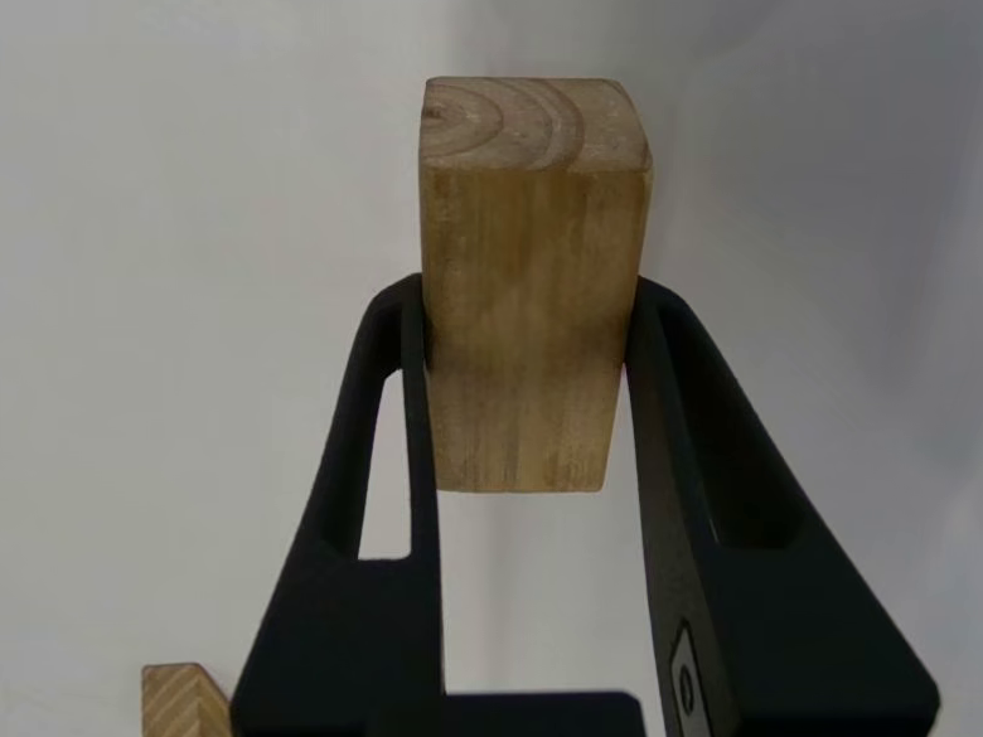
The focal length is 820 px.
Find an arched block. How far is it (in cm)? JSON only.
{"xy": [529, 202], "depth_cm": 10.2}
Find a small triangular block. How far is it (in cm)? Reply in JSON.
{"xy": [185, 714], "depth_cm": 27.5}
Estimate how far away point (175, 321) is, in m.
0.20
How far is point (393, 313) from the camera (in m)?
0.11
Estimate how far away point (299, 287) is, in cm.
18.2
